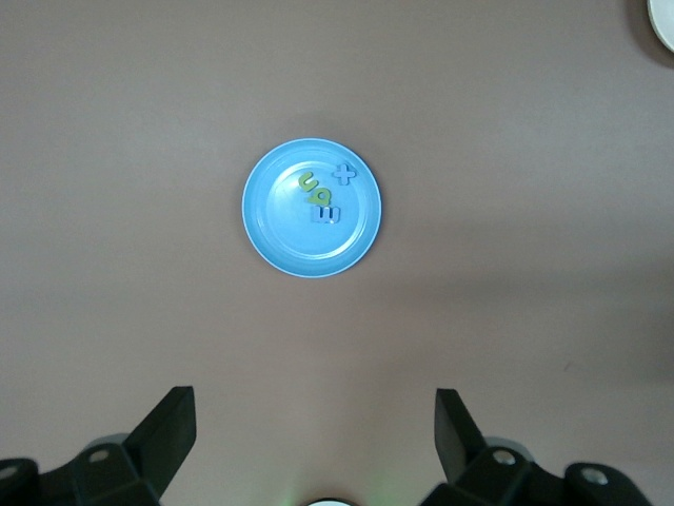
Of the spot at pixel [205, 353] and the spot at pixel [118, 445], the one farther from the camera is the spot at pixel [205, 353].
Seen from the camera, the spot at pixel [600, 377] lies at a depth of 652 mm.
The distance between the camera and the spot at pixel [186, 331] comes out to 652 mm.
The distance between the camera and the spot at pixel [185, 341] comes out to 655 mm.
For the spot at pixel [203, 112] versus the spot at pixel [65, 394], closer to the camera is the spot at pixel [203, 112].
